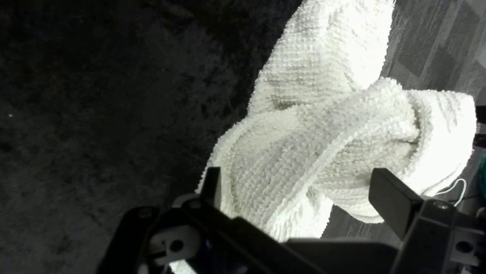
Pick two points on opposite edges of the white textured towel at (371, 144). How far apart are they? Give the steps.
Real size ≈ 13.9 cm
Edges: (258, 77), (445, 188)
Apparent size = √((445 - 258)² + (188 - 77)²) = 217 px
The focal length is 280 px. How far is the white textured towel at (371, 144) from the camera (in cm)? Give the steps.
Depth = focal length × real size / apparent size = 280 × 13.9 / 217 = 17.9 cm
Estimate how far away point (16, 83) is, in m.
0.159
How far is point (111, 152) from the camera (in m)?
0.182
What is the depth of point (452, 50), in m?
1.745
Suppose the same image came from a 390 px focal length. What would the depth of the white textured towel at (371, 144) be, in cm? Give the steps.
Depth = focal length × real size / apparent size = 390 × 13.9 / 217 = 25.0 cm
